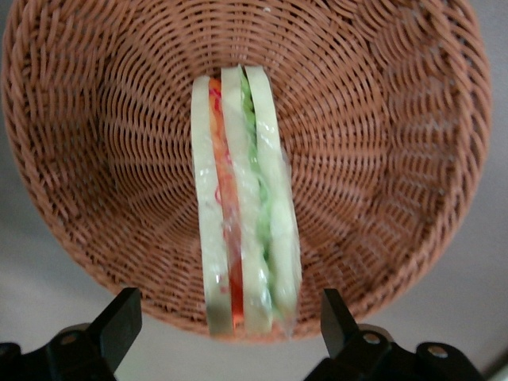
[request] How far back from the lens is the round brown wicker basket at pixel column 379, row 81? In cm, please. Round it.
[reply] 20 cm
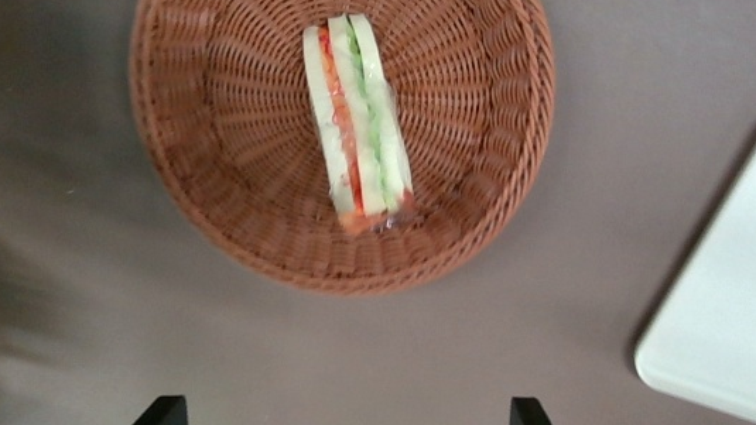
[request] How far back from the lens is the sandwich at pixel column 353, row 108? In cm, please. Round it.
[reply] 35 cm
